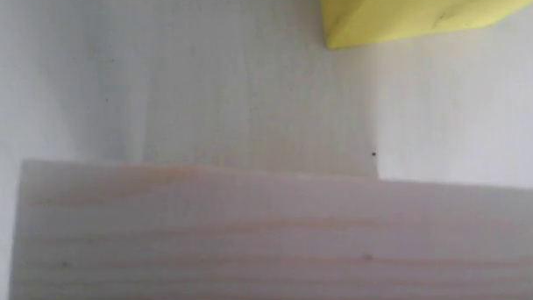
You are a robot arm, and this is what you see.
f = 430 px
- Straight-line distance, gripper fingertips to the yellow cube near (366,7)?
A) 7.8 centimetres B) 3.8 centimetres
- A
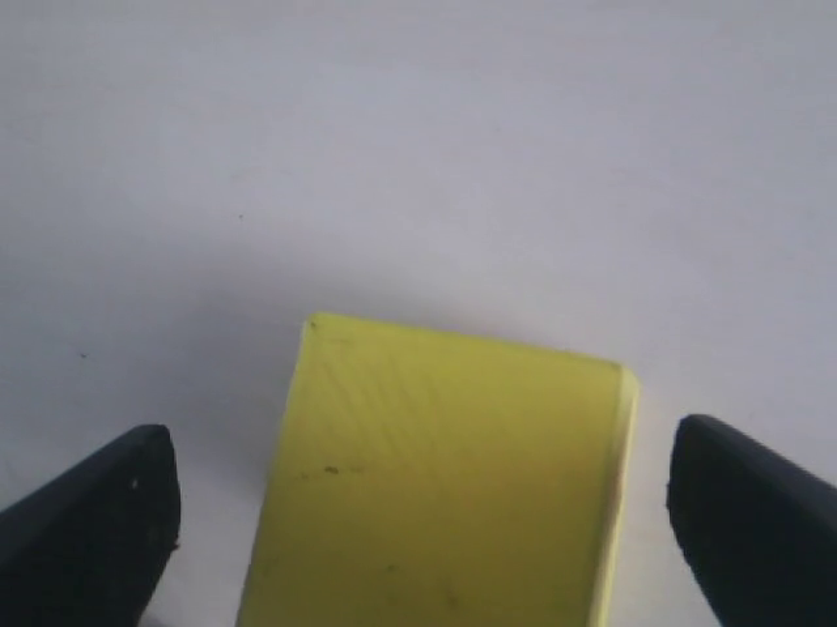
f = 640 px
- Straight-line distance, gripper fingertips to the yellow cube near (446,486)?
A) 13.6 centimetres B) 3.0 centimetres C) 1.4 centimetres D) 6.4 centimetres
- C
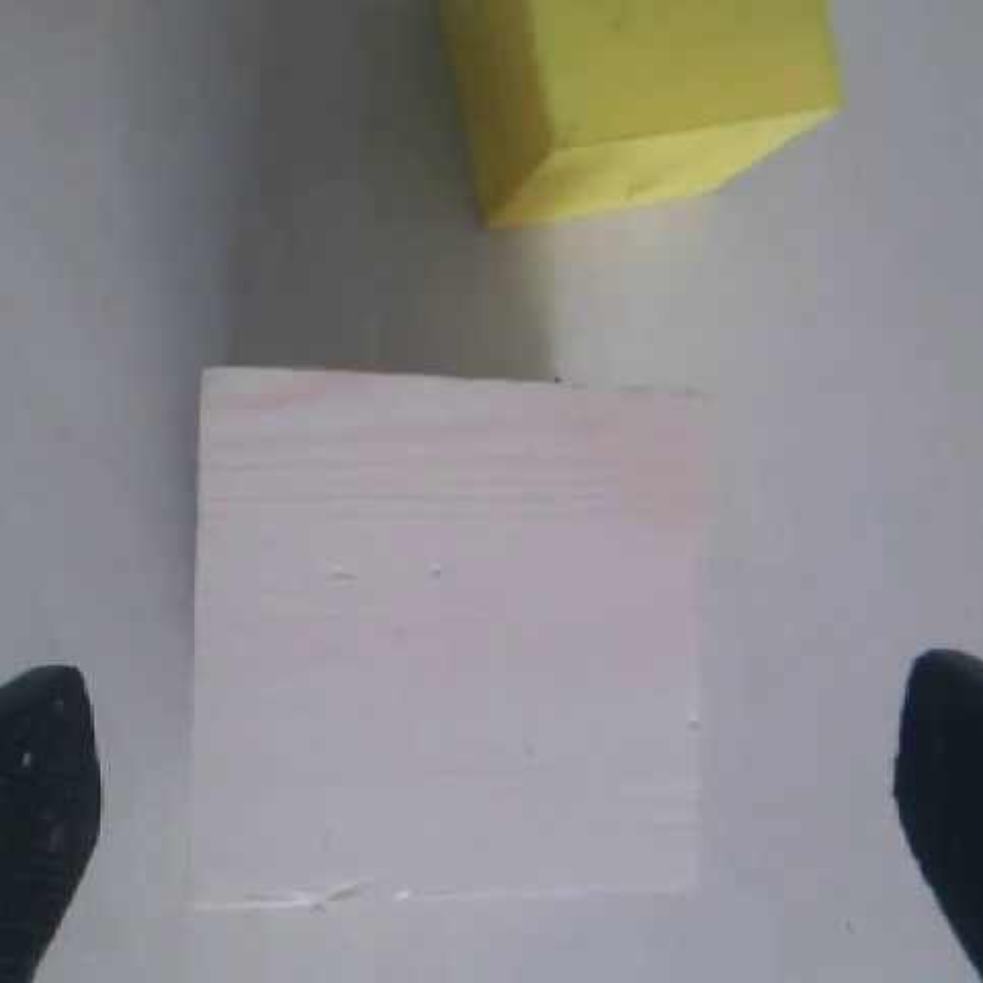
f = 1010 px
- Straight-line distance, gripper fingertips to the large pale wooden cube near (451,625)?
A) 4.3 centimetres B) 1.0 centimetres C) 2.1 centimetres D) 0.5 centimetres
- A
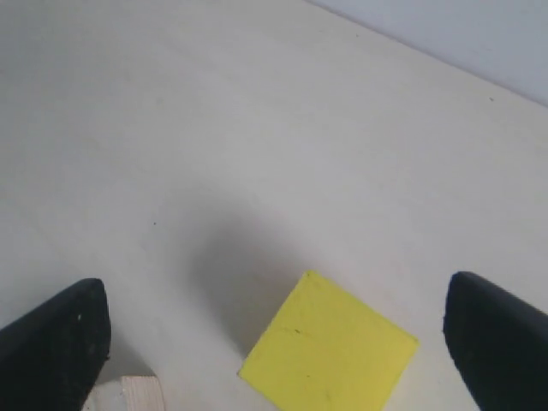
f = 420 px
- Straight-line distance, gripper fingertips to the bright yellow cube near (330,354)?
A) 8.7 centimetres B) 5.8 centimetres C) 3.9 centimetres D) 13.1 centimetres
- A
